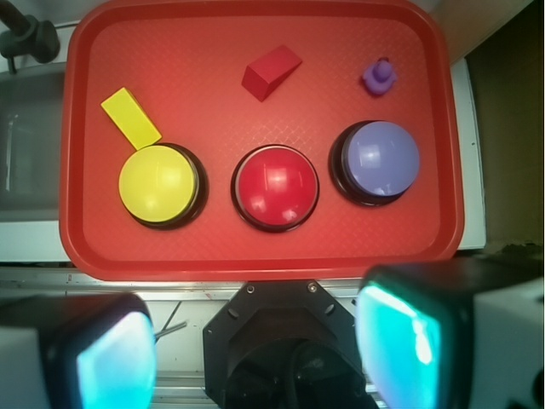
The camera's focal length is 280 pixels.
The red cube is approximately 32 mm in width.
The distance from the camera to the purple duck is 276 mm.
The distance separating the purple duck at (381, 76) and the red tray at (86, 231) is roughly 341 mm.
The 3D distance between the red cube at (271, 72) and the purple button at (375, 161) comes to 135 mm.
